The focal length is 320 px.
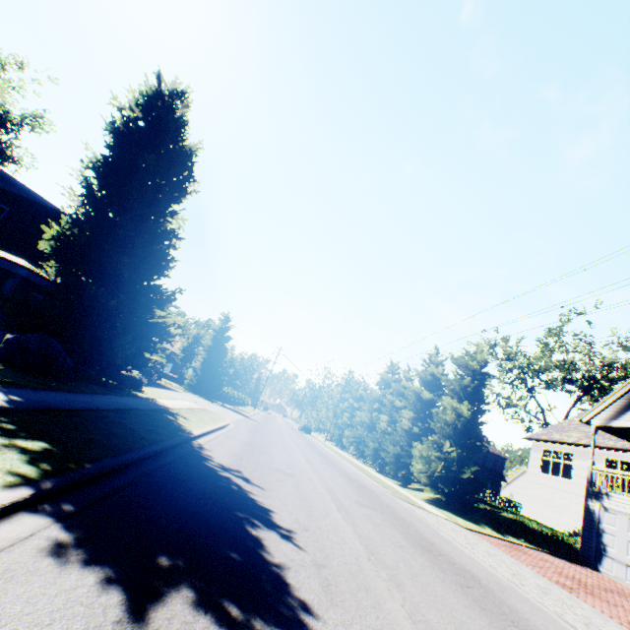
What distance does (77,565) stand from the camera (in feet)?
8.34

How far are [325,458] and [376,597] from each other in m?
18.3

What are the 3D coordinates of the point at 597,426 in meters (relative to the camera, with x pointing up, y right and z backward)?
(-6.06, 15.29, -17.08)

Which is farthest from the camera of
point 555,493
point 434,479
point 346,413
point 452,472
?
point 346,413

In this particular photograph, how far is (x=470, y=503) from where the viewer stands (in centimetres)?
1927

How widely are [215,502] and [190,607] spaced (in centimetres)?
268

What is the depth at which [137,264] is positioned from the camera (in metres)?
14.6

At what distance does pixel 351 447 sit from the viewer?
3478cm

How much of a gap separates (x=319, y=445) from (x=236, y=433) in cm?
2121

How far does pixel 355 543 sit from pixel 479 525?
15004 mm

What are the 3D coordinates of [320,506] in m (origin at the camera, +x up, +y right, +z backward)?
(-4.63, 0.13, -7.62)

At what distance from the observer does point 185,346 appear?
42.6 meters

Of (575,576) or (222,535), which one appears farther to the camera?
(575,576)

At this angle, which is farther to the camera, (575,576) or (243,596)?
(575,576)

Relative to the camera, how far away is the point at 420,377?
1062 inches

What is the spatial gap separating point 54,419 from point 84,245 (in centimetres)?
980

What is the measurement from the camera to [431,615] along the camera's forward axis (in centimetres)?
420

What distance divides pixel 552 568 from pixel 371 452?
19.3 meters

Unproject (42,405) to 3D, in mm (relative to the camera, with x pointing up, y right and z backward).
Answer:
(-1763, -5326, -6164)

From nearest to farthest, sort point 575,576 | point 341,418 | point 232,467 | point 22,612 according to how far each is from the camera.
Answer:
1. point 22,612
2. point 232,467
3. point 575,576
4. point 341,418

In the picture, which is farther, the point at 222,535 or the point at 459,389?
the point at 459,389

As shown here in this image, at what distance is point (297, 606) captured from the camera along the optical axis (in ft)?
10.5

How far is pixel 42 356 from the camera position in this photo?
9703 mm
